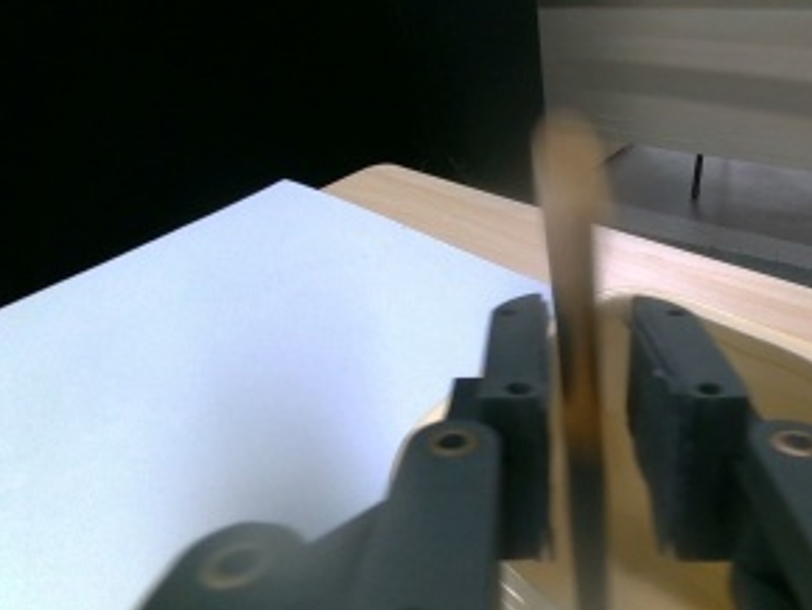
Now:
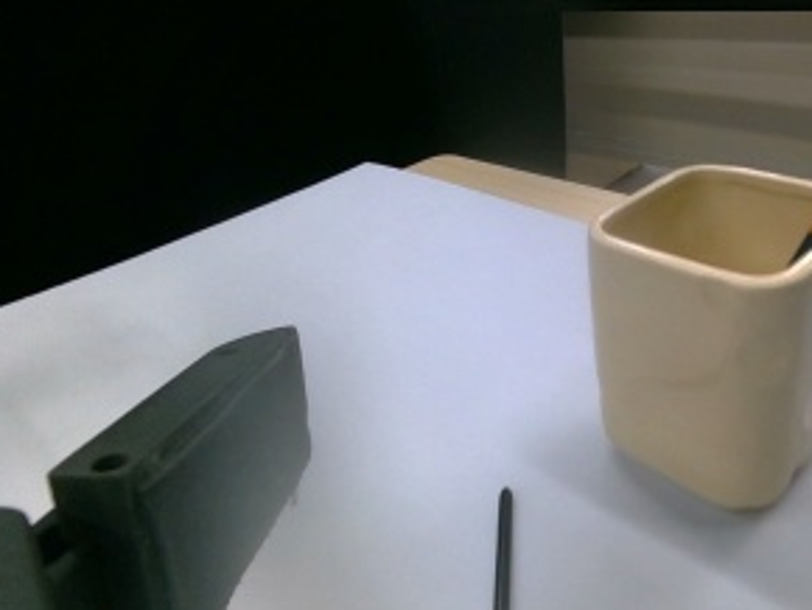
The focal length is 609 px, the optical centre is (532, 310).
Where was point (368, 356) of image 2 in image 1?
[203, 498]
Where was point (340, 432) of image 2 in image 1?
out of view
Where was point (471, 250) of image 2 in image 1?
[374, 316]
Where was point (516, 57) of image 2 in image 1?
[485, 34]
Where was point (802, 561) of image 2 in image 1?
out of view
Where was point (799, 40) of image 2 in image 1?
[799, 6]
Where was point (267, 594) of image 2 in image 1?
out of view
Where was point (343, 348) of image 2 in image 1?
[176, 481]
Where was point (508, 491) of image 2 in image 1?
out of view
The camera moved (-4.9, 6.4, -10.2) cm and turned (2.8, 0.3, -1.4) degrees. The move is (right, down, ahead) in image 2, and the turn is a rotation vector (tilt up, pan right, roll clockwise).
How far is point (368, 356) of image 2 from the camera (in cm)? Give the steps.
In image 1: (203, 498)
Lens distortion: small
Without the rotation = (203, 498) rotated by (-2.8, -0.3, 1.4) degrees = (189, 523)
Disparity in x = 189 − 368 = -179 px
Pixels from centre = 189 − 532 = -343 px
Depth = (focal length × move right − pixels from centre × move ahead) ÷ disparity = (609 × (-4.9) − (-343) × (-10.2)) ÷ (-179) = (-2984.1 − 3498.6) ÷ (-179) = -6482.7 ÷ (-179) = 36.2 cm
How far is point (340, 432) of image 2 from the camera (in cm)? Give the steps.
In image 1: out of view, so can't triangulate
Estimated depth ≈ 30.7 cm
